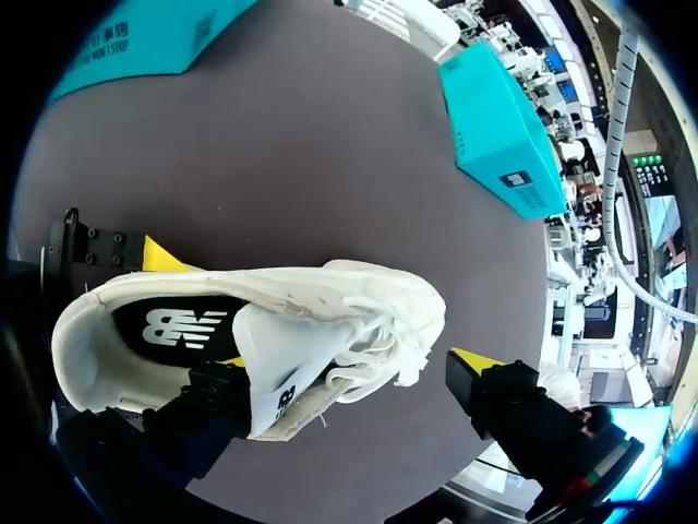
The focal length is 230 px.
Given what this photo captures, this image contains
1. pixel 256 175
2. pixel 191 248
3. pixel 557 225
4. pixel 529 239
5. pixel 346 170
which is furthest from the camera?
pixel 557 225

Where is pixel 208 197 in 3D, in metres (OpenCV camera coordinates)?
(-0.125, -0.057, 0.147)

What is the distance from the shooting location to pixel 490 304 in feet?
1.22

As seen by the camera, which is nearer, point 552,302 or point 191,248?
point 191,248

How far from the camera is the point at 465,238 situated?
330 millimetres

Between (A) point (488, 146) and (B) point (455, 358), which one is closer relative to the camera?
(B) point (455, 358)

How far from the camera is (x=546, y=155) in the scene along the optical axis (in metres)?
0.45

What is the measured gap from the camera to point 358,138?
228 mm

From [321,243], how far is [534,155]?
337 mm

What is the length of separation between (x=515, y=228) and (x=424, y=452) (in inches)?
20.38

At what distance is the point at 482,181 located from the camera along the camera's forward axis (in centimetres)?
36.7

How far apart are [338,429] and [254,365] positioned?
0.613 ft

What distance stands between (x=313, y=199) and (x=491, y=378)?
0.19m

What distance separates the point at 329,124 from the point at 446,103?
0.29 metres

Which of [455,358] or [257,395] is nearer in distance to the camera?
[257,395]

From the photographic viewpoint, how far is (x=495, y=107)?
0.26 m

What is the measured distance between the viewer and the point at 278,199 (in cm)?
18.1

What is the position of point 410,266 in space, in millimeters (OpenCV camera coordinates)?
(52, -2, 261)

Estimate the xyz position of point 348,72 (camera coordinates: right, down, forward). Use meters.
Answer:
(-0.022, -0.262, 0.224)

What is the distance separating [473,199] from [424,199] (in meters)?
0.14

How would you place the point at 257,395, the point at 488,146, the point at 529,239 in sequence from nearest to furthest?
1. the point at 257,395
2. the point at 488,146
3. the point at 529,239

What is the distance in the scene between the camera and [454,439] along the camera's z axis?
0.32 metres

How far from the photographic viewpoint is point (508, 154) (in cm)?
26.6
